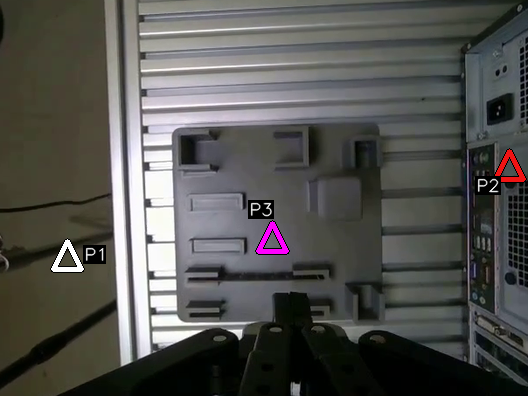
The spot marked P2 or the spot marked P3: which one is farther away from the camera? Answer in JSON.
{"estimate": "spot marked P3"}

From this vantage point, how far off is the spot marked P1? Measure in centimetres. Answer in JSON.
{"estimate_cm": 116.5}

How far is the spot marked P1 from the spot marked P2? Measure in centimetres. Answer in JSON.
{"estimate_cm": 125.9}

